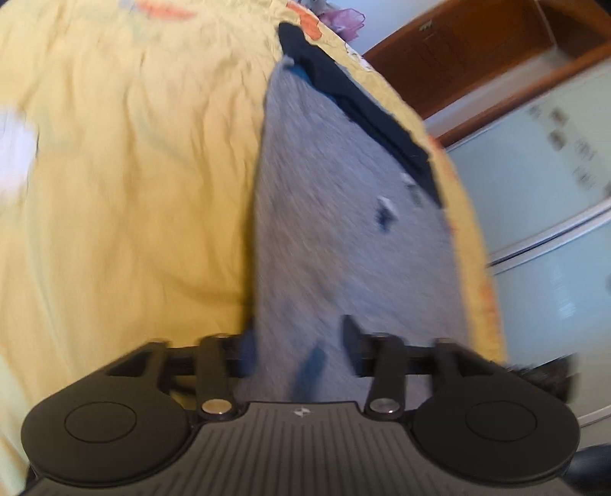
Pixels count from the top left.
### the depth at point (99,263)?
The camera is 10.3 cm from point (99,263).

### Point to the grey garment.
(343,229)

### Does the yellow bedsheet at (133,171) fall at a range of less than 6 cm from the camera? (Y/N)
N

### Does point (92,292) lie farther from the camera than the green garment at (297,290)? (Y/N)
I don't see the green garment anywhere in the frame.

